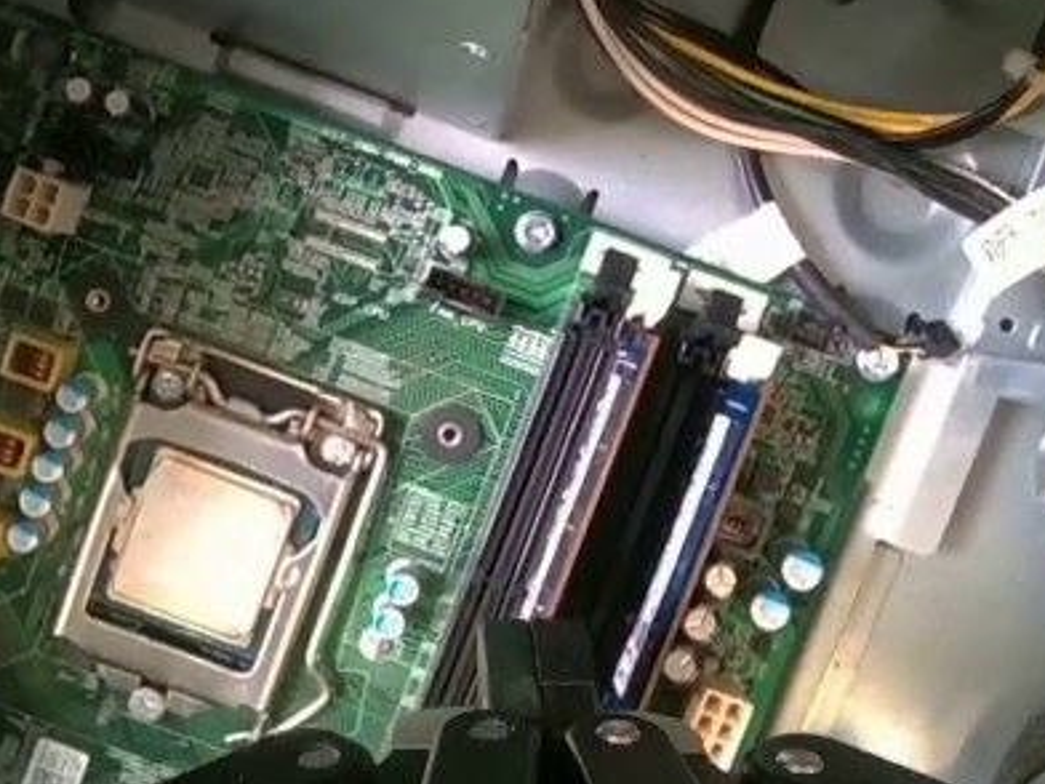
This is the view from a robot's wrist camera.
Camera distance of the processor socket at (246, 473)?
0.207 m
How wide is the processor socket at (246, 473) where the fingers would close on it?
0.051 m
need distance the motherboard at (158, 406) to the processor socket at (246, 473)
0.022 m
What's the distance from my viewpoint to the motherboard at (158, 406)?
0.208 m
